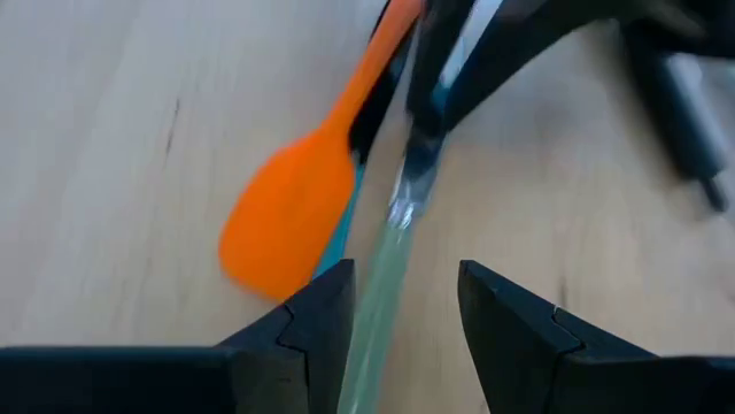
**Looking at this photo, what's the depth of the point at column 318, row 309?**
It's roughly 2.8 in from the lens.

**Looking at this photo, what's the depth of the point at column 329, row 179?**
It's roughly 5.8 in from the lens.

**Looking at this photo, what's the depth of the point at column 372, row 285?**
It's roughly 5.5 in from the lens.

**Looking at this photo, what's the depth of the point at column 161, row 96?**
It's roughly 5.8 in from the lens.

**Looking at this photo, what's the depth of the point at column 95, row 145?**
It's roughly 5.4 in from the lens.

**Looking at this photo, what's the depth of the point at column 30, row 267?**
It's roughly 4.7 in from the lens.

